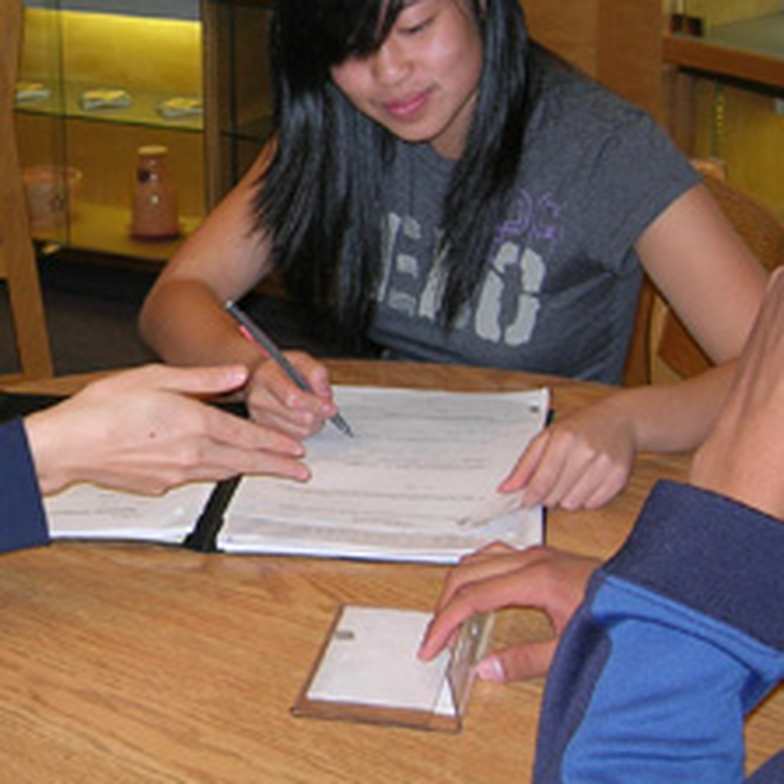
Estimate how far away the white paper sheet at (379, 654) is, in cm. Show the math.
Edge pixels: (301, 696), (458, 709)
Physical span ≈ 11.6 cm
Apparent span = √((458 - 301)² + (709 - 696)²) = 158 px
Focal length ≈ 1800 px
Depth = focal length · physical span / apparent span = 1800 · 11.6 / 158 = 132.2 cm
